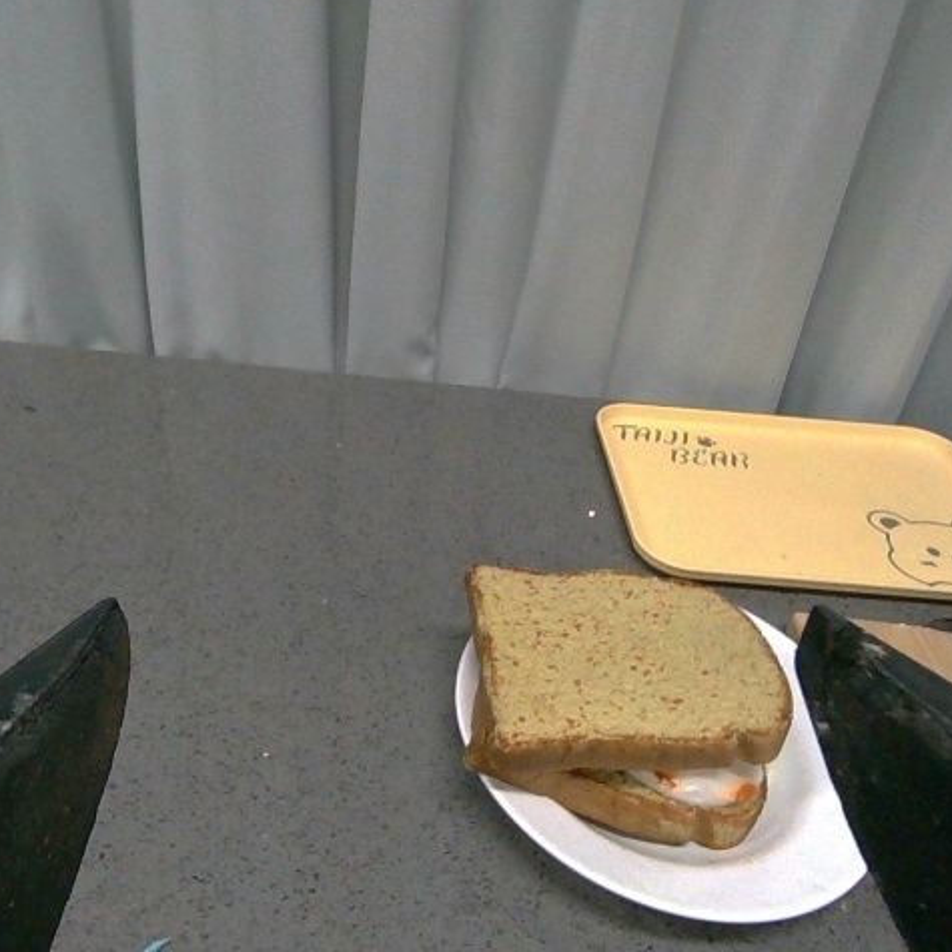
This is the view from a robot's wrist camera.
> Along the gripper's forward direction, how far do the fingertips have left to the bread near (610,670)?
19.4 cm
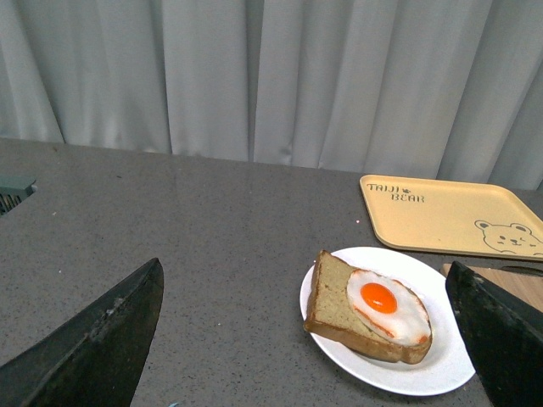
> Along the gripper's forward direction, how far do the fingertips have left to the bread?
16.3 cm
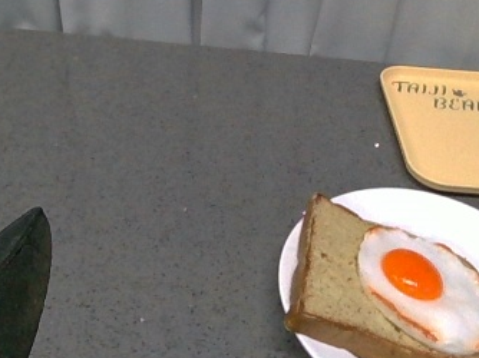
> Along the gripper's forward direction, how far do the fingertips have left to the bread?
16.4 cm
